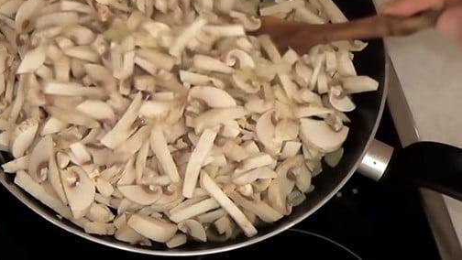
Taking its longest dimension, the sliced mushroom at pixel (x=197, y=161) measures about 5 centimeters.
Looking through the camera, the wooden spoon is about 82 centimeters away.
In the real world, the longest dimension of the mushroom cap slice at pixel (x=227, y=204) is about 5 centimeters.
